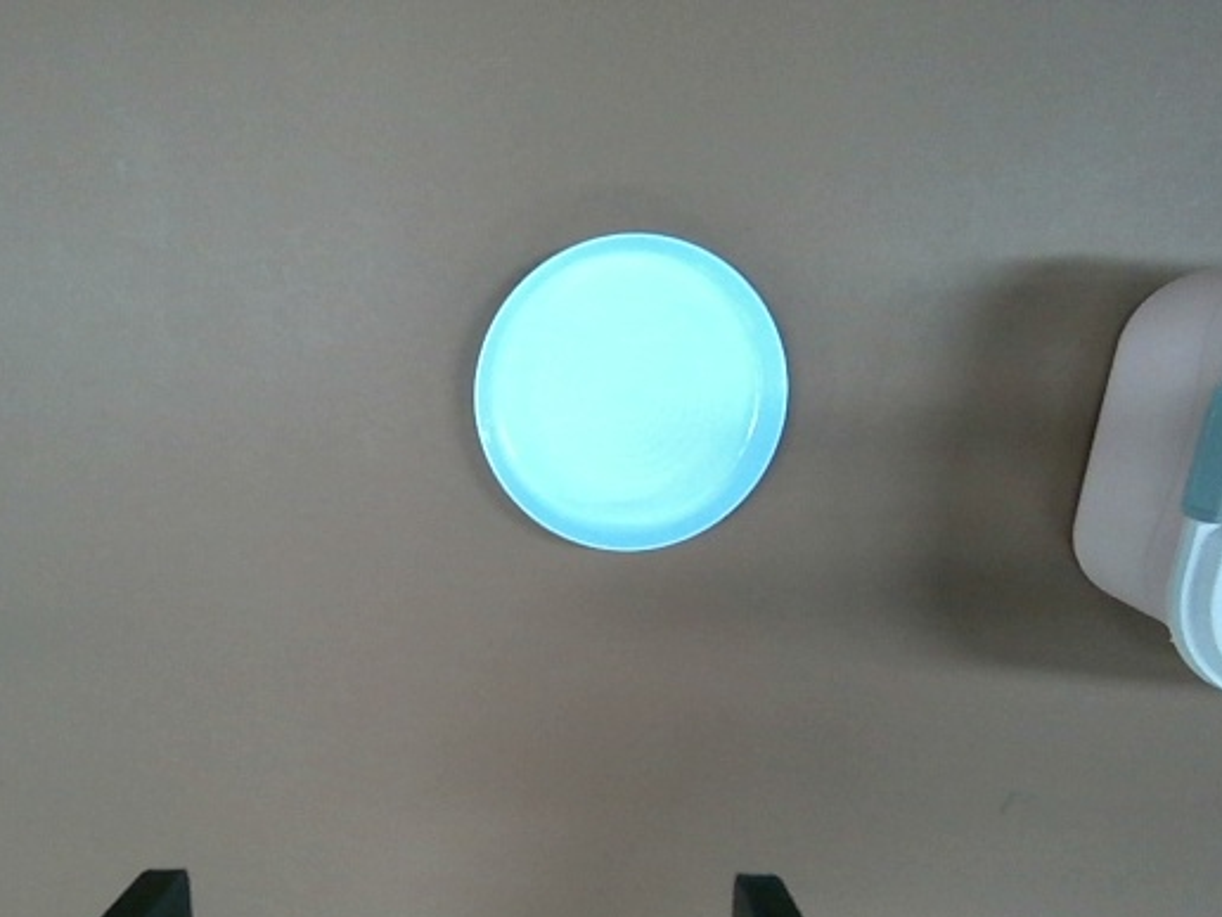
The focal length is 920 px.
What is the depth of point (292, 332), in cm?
55.7
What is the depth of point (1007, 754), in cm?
62.0
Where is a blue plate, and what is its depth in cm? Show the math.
Pixel: (631, 377)
Endpoints: (631, 235), (631, 550)
Size in pixels = 550 - 235 = 315 px
Real size ~ 18.6 cm
Distance from the camera = focal length * real size / size in pixels = 920 * 18.6 / 315 = 54.3 cm
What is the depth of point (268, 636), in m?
0.603
